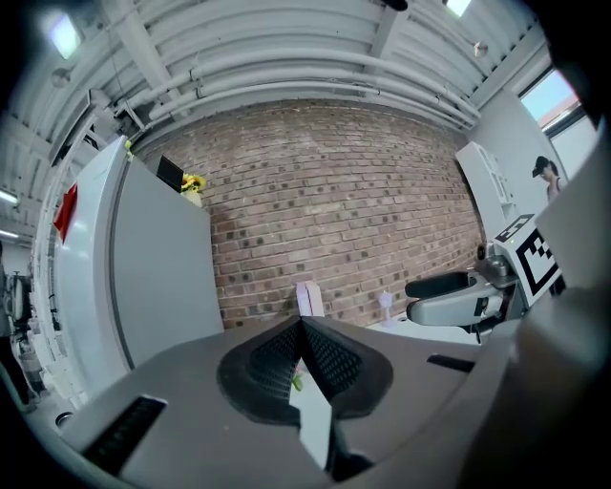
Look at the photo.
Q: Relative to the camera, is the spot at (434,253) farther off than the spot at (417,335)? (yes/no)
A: Yes
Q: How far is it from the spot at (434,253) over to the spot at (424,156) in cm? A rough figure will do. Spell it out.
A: Ninety centimetres
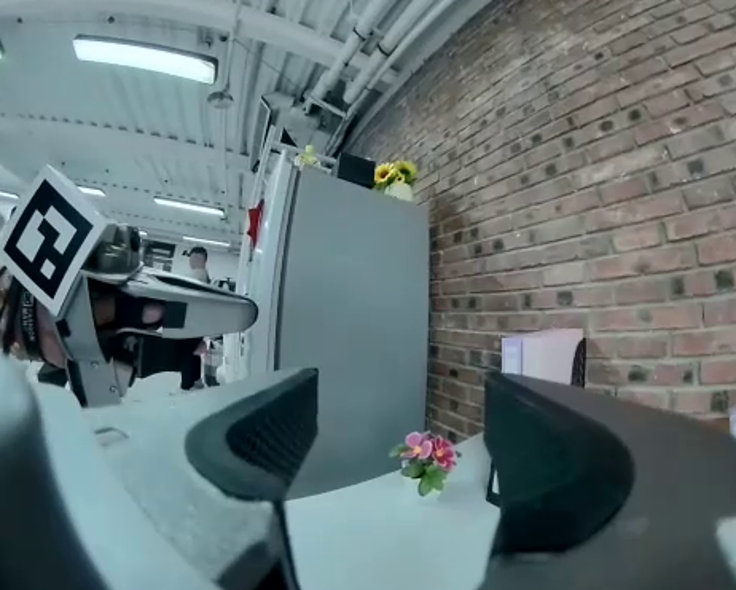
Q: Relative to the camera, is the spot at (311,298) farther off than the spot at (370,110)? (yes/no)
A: No
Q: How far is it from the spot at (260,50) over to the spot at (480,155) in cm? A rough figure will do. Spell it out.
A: One hundred eighty-eight centimetres
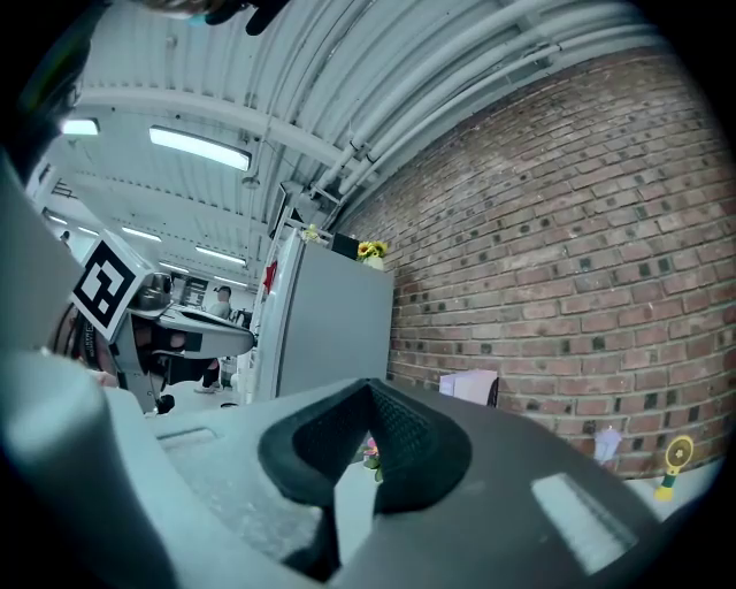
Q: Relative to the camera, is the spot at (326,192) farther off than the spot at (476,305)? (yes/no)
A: Yes
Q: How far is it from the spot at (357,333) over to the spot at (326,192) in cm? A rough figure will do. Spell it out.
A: One hundred fifty-five centimetres
